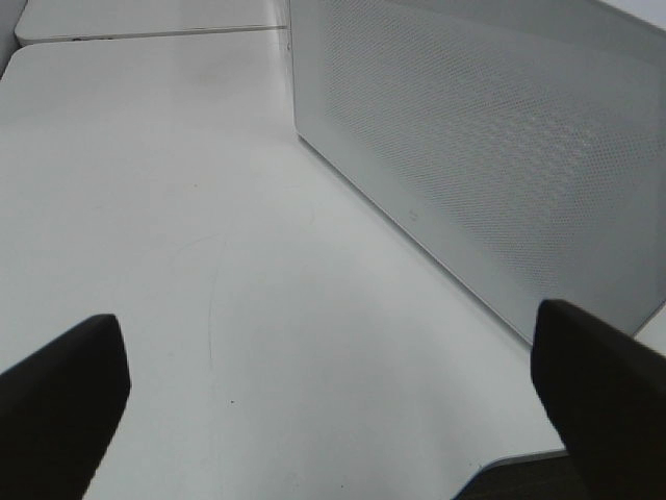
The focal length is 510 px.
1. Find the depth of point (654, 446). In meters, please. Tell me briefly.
0.081 meters from the camera.
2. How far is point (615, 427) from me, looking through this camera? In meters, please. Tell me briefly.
0.092 meters from the camera.
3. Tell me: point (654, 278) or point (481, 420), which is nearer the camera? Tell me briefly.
Point (654, 278), I think.
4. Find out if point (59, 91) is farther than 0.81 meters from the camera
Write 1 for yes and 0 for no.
0
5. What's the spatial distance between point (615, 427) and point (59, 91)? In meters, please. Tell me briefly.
Just about 0.647 meters.
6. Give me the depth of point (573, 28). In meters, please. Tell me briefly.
Roughly 0.243 meters.
